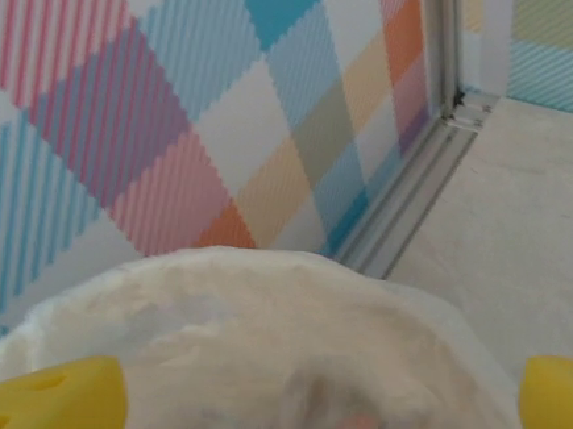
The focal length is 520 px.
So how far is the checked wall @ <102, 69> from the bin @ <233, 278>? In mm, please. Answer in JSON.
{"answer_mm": 156}

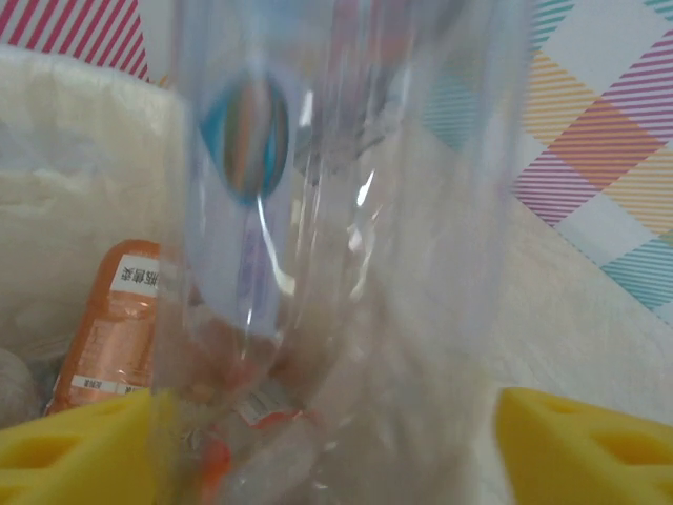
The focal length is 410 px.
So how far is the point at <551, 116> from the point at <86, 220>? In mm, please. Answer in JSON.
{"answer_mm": 531}

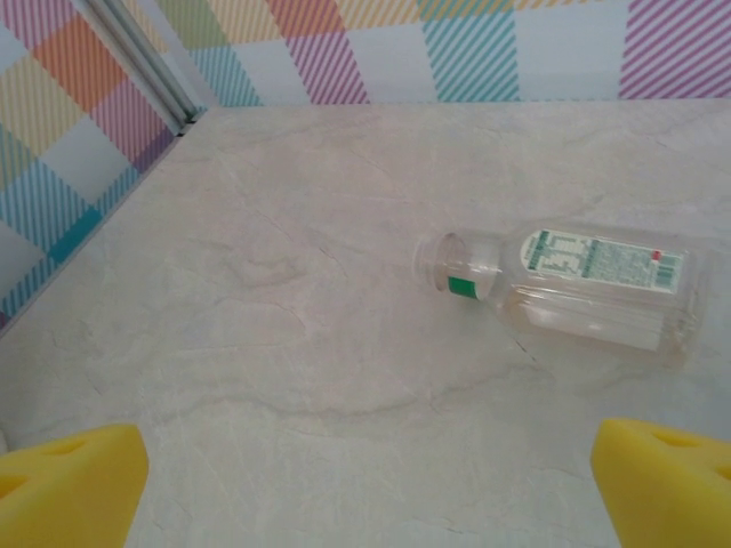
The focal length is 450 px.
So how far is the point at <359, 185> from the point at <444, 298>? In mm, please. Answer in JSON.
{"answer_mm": 163}

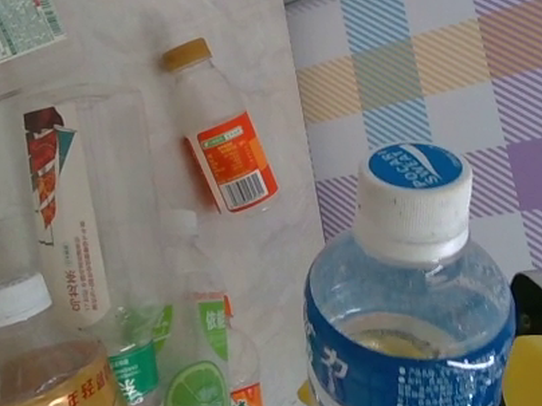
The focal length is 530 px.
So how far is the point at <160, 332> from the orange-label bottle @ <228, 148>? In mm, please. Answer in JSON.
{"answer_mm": 171}

